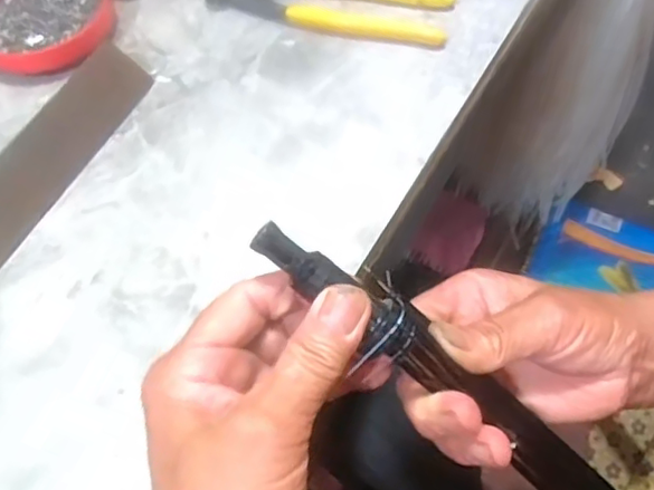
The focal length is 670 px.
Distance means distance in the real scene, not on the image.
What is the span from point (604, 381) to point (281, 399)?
165mm

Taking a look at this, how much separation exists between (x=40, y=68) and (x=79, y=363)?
204 mm

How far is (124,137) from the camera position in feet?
1.311

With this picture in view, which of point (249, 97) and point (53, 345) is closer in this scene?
point (53, 345)

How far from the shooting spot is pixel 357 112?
39.6 cm

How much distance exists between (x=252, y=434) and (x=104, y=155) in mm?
228

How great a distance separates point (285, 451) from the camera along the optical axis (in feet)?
0.744

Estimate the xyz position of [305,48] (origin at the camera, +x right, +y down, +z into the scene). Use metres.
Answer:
(-0.014, -0.127, 0.427)

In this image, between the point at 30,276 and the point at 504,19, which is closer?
the point at 30,276

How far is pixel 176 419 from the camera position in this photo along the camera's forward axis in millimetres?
238

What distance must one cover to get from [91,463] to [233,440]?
0.353ft

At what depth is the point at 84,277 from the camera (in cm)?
35.1

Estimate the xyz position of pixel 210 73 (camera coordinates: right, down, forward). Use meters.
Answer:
(-0.073, -0.109, 0.422)

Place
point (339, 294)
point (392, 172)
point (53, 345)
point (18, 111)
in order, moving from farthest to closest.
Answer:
point (18, 111), point (392, 172), point (53, 345), point (339, 294)

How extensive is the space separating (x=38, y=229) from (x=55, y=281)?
37 mm

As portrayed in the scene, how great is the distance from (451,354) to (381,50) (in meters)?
0.224

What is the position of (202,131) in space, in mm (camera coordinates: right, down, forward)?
(-73, -68, 395)

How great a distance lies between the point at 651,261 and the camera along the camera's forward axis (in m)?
1.181

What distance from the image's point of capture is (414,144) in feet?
1.246

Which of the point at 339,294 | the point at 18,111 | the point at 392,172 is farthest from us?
the point at 18,111

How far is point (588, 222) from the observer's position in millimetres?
1220

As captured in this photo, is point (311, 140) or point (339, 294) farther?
point (311, 140)

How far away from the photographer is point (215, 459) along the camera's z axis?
22.6 cm
